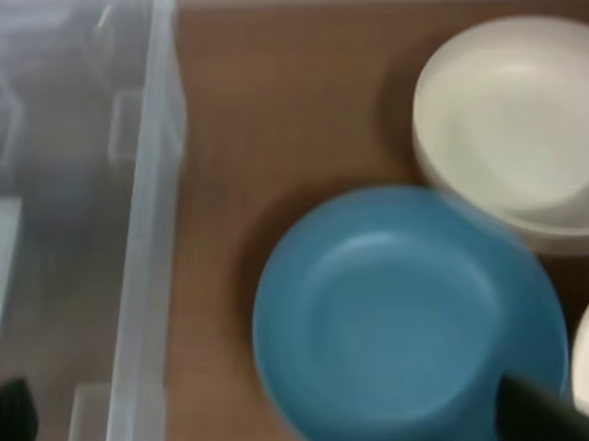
Which border of the image, right or left, is nearer to the white bowl at <555, 123>?
Right
Swinging the camera right or left would put the white bowl at <555, 123> farther from the centre of view. Which is it?
Left
